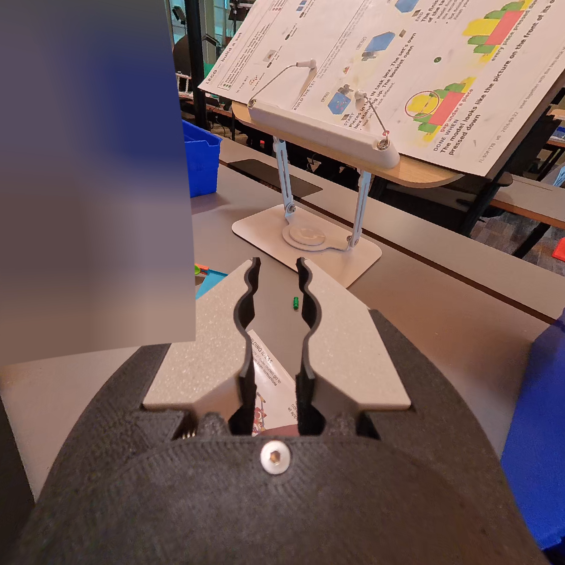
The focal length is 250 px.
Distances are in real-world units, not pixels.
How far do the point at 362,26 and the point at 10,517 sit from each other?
1.758ft

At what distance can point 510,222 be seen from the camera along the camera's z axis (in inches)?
113.94

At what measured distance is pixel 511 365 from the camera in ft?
0.947

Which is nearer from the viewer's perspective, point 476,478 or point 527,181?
point 476,478

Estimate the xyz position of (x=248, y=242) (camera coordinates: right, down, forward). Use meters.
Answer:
(-0.057, -0.064, 0.404)

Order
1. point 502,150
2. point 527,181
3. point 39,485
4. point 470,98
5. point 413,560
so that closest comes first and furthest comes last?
point 413,560 → point 39,485 → point 502,150 → point 470,98 → point 527,181

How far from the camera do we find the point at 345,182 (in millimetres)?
2193

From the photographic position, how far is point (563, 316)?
278 mm

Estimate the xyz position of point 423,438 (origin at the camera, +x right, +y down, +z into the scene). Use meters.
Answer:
(0.031, 0.035, 0.057)

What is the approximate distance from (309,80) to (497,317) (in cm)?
39.8

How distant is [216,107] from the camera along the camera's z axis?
7.723 ft

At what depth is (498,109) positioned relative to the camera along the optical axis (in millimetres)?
223

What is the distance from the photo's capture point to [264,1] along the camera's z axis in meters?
0.397

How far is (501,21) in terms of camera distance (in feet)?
0.792

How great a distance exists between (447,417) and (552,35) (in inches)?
13.62

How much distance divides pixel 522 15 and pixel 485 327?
318 millimetres

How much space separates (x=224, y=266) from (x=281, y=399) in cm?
20.8

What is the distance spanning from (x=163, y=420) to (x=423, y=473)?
56mm

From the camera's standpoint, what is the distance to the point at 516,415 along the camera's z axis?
0.779ft

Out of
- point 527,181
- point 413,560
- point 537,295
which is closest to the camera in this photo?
point 413,560

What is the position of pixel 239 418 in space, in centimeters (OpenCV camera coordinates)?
(-3.3, 10.2, 18.6)

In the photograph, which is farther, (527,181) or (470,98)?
(527,181)

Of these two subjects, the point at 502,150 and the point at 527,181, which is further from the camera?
the point at 527,181
